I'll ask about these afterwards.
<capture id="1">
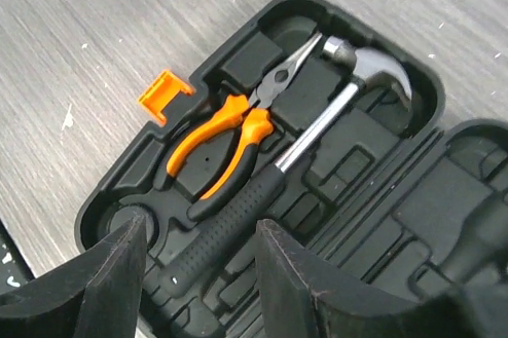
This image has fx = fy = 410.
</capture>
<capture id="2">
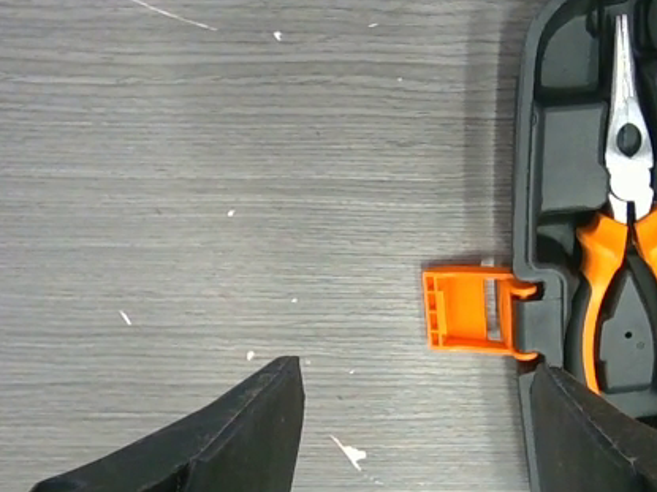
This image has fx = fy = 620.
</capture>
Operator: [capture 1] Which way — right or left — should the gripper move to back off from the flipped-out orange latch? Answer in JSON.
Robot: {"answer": "right"}
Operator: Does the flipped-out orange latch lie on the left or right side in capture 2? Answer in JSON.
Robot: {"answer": "right"}
